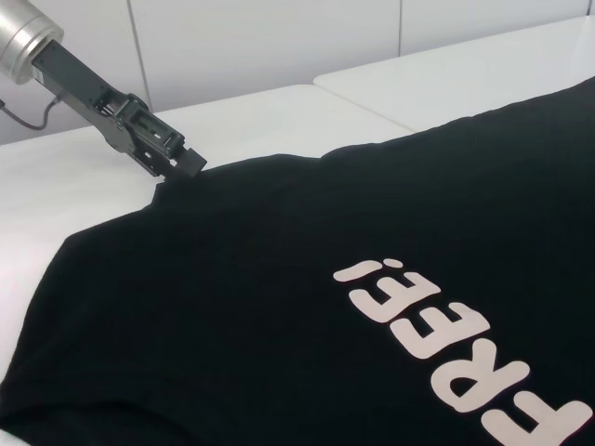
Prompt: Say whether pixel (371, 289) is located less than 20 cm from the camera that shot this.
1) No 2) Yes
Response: 1

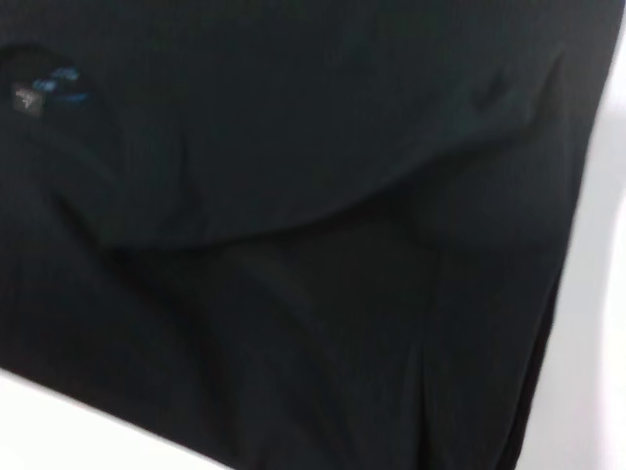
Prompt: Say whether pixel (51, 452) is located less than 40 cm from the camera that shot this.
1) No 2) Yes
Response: 2

